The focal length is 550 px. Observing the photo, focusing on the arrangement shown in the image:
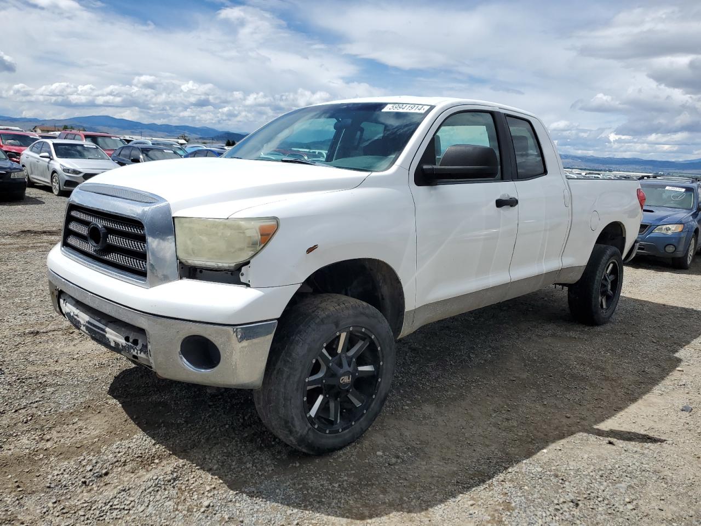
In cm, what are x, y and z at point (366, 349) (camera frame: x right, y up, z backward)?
(9, -48, -303)

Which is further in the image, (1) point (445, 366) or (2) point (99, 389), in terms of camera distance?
(1) point (445, 366)

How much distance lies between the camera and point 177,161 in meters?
3.58

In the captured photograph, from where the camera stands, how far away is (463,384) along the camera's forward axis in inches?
158

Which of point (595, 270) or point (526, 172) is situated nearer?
point (526, 172)

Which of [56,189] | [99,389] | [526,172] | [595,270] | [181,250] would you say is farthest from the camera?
[56,189]

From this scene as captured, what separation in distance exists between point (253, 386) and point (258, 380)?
0.12 ft

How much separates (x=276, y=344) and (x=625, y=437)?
2.29 m

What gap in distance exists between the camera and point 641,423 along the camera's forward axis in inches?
141

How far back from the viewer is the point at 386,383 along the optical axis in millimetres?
3088

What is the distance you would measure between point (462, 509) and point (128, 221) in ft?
6.98

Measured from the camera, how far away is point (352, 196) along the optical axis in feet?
9.58

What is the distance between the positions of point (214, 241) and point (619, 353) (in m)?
3.95

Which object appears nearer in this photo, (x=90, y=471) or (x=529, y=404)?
(x=90, y=471)

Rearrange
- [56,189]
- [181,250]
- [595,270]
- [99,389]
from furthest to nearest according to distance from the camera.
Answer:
[56,189] > [595,270] > [99,389] > [181,250]

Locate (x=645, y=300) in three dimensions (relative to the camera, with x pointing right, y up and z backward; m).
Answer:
(3.79, -0.48, -7.03)

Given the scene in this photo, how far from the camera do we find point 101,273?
9.27 feet

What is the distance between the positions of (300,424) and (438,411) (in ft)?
3.92

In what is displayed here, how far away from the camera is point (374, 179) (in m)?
3.08

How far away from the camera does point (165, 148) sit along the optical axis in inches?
697

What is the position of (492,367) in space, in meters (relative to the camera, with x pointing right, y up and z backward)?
(1.14, -0.83, -4.38)

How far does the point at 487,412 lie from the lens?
3.60 m

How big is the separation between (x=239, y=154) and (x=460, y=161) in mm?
1630
